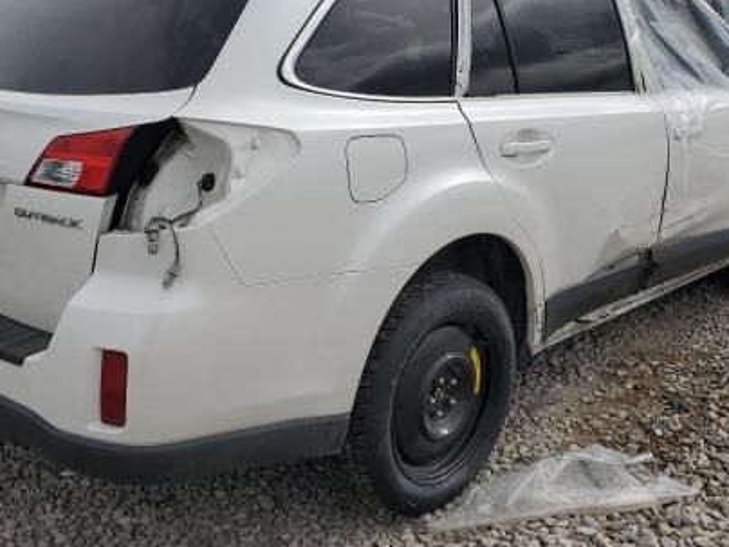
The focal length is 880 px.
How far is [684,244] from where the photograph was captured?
3.63 m

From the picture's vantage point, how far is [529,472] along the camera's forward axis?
299 cm

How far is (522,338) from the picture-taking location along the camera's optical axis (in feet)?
9.73

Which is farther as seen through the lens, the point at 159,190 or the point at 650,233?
the point at 650,233

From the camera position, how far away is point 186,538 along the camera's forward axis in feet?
8.52

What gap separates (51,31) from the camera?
238cm

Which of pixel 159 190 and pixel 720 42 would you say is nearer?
pixel 159 190

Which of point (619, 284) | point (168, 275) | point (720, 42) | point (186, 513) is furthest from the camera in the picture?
point (720, 42)

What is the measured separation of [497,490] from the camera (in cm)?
291

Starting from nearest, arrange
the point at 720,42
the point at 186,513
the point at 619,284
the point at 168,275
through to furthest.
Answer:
the point at 168,275 → the point at 186,513 → the point at 619,284 → the point at 720,42

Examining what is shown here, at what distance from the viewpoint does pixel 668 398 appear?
11.8 feet

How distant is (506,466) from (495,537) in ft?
1.32

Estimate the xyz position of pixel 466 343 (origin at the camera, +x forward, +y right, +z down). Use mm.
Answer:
(2690, 305, 210)

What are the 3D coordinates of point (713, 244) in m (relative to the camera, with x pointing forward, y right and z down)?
(3.83, 1.48, -0.13)

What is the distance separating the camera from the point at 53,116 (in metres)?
2.08

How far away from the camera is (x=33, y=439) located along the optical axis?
2.07m

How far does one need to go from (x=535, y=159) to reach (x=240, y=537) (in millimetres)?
1437

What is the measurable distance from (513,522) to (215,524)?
899mm

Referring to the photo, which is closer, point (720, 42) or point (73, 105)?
point (73, 105)

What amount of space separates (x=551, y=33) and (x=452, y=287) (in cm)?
102

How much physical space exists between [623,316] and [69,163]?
10.2 feet

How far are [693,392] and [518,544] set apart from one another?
4.49 feet

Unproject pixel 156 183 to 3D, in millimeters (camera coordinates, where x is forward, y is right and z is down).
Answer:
(2001, -480, -208)
